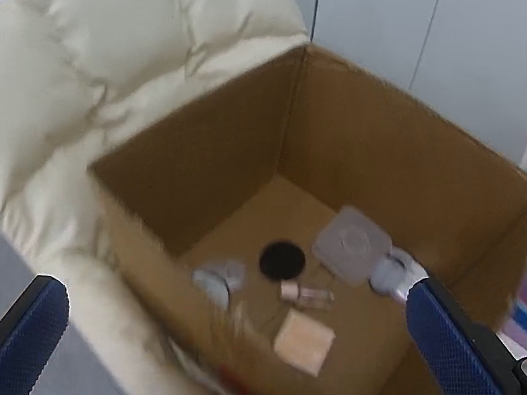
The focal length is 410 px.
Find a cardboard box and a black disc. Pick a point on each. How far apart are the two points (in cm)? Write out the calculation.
Cardboard box: at (255, 164), depth ≈ 48.6 cm
Black disc: at (280, 259), depth ≈ 45.7 cm
Difference across the image ≈ 11.4 cm
Depth difference = 48.6 − 45.7 = 2.9 cm
Total distance = √(difference across the image² + depth difference²) = √(11.4² + 2.9²) = 11.8 cm
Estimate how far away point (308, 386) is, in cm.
19.2
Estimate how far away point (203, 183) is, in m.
0.415
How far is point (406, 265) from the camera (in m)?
0.441
